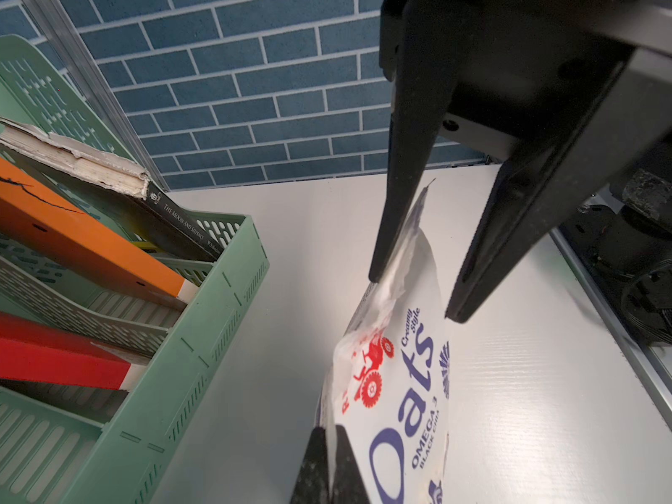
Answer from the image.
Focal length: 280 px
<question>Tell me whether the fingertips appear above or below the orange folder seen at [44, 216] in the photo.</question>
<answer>Below</answer>
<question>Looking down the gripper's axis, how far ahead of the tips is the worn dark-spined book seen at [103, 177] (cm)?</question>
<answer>Around 15.9 centimeters</answer>
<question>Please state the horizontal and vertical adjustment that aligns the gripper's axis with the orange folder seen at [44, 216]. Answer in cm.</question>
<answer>Left by 17.2 centimeters; up by 3.9 centimeters</answer>
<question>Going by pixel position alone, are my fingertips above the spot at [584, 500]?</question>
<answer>Yes</answer>
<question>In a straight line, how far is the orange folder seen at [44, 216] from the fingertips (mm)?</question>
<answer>Around 205 millimeters</answer>
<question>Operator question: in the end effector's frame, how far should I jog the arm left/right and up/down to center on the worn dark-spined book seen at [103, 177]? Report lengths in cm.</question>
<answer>Left by 17.0 centimeters; up by 5.0 centimeters</answer>
